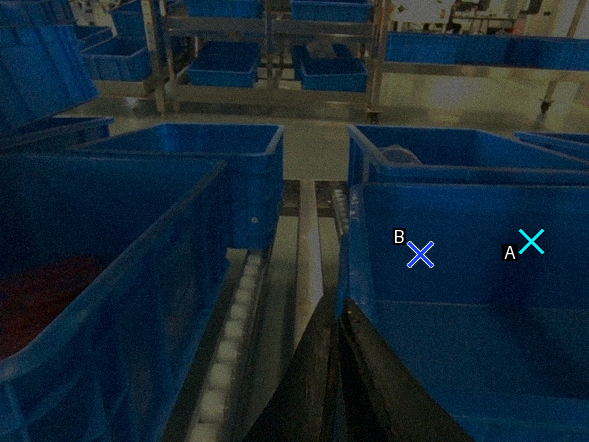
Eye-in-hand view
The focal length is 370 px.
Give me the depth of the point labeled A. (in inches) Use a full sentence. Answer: The point labeled A sits 17.6 in from the camera.
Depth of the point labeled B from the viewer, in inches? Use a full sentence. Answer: From the viewpoint of this photo, the point labeled B is 18.2 in away.
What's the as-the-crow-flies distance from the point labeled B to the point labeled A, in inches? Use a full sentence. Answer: In the real scene, the point labeled B and the point labeled A are separated by 5.2 in, point to point.
